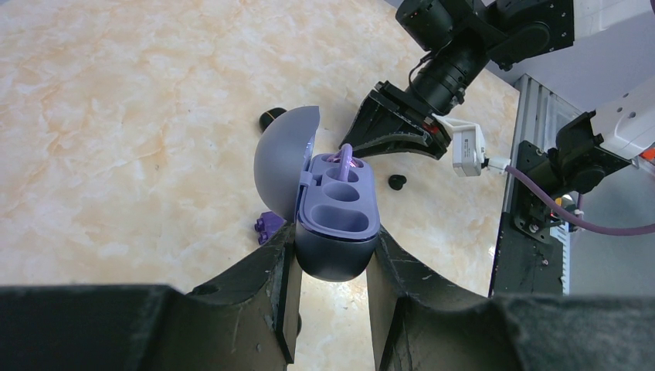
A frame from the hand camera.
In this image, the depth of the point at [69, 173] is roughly 33.5 cm.
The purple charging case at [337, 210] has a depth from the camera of 10.9 cm.
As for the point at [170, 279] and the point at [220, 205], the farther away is the point at [220, 205].
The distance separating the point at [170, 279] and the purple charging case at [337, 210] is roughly 28.3 cm.
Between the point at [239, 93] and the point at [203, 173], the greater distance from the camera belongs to the point at [239, 93].
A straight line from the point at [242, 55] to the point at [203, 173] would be 20.2 cm long.
